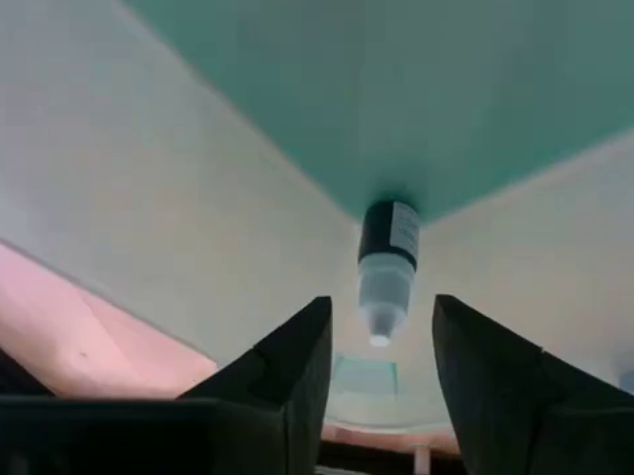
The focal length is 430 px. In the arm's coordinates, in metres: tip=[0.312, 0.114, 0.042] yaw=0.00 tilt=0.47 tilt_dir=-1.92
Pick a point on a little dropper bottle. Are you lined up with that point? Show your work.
Little dropper bottle: at (386, 268)
Where the gripper would land: (394, 255)
Error right in the image ≈ -0.002 m
Error up in the image ≈ -0.002 m
Image right, in the arm's axes = (cos(yaw), sin(yaw)) = (cos(0.00), sin(0.00)) = (1.000, 0.000)
Image up, in the arm's axes = (-sin(yaw), cos(yaw)) = (0.000, 1.000)
Move = error right × image right + error up × image up = -0.002 × (1.000, 0.000) + (-0.002) × (0.000, 1.000) = (-0.002, -0.002) m
Target = tip + move = (0.312, 0.114) + (-0.002, -0.002) = (0.310, 0.112) m
Length of the move = √((-0.002)² + (-0.002)²) = 0.003 m
Lined up (within 0.02 m)? 0.003 < 0.02, so yes
